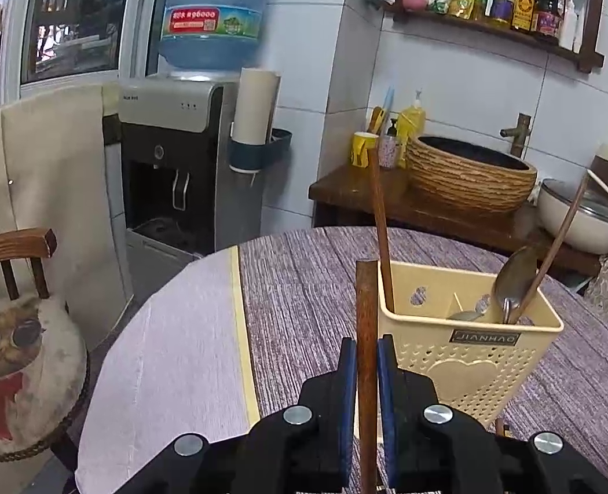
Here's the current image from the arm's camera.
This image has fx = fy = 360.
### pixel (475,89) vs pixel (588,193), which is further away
pixel (475,89)

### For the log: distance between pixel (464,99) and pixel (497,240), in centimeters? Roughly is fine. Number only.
57

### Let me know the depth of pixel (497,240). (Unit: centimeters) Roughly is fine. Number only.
74

